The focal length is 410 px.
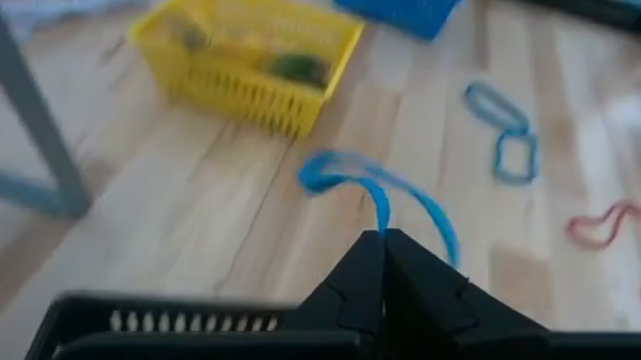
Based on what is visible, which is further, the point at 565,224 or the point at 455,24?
the point at 455,24

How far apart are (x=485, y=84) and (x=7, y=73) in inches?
15.55

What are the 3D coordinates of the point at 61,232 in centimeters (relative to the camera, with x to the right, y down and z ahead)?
(-15.5, 3.2, 25.7)

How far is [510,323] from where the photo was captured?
0.191ft

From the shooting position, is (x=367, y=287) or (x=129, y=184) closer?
(x=367, y=287)

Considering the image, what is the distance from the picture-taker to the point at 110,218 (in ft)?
0.879

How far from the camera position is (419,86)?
15.97 inches

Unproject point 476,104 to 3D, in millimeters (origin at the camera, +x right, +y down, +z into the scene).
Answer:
(155, -75, 400)

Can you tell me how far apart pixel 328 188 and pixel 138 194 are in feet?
0.425

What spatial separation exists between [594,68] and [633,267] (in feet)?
0.961

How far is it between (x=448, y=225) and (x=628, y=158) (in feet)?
0.743

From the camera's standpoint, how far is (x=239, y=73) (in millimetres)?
292

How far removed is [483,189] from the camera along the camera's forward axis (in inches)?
12.94

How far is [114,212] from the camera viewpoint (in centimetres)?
27.1

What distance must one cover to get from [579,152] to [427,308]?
38.9 centimetres

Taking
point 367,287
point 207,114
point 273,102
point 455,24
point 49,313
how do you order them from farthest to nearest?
point 455,24
point 207,114
point 273,102
point 49,313
point 367,287

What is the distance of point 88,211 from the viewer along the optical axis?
0.269m

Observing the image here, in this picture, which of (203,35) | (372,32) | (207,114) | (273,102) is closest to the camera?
(203,35)

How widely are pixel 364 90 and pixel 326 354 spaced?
0.371 m

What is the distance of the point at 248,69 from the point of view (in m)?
0.298

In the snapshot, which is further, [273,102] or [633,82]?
[633,82]

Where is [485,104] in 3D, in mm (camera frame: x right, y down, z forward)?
(166, -76, 403)

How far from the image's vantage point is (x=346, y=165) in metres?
0.325
